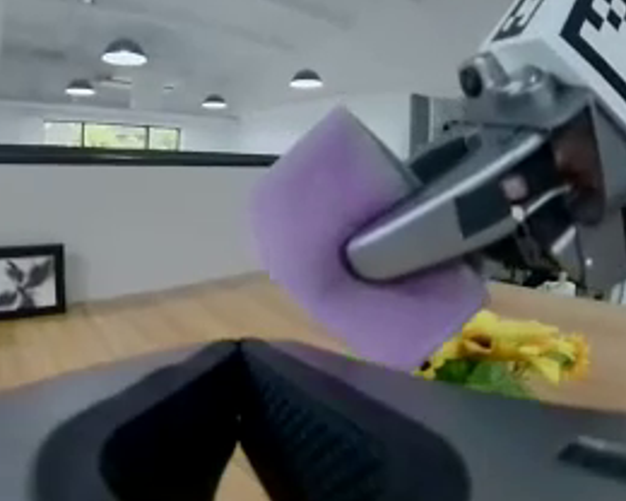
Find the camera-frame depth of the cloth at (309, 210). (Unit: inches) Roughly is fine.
It's roughly 7 inches from the lens.
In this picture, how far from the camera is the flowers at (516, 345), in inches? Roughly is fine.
Its depth is about 9 inches.
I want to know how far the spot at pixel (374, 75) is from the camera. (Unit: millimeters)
Depth: 5439 millimeters.
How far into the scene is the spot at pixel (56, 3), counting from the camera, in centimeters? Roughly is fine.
Approximately 329 centimeters.
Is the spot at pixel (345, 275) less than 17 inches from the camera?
yep
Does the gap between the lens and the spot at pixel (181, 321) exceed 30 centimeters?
yep
